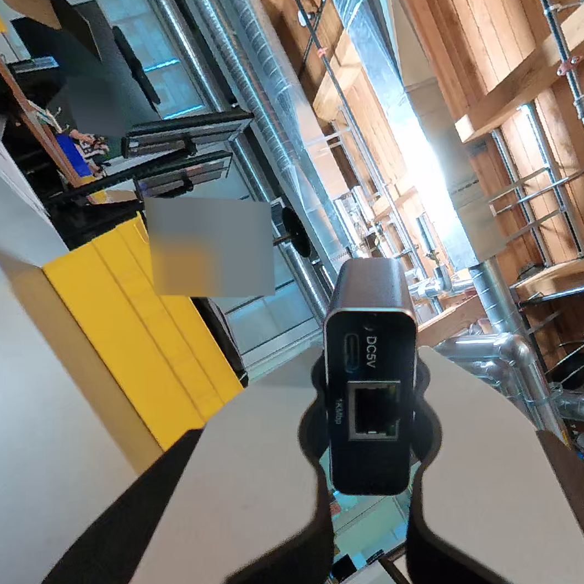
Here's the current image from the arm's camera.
[request] distance camera the spot at pixel column 538, row 106
[reply] approximately 301 centimetres
[request] Distance from camera: which is greater, the yellow bin at column 134, row 338 or the small dark ethernet switch at column 368, row 458?
[reply] the yellow bin
[request] Is the spot at pixel column 528, row 218 less than 260 centimetres out from the lens? Return a boolean.
[reply] false
[request] Which object has the greater depth, the spot at pixel column 248, row 510 or the spot at pixel column 367, row 96?
[reply] the spot at pixel column 367, row 96
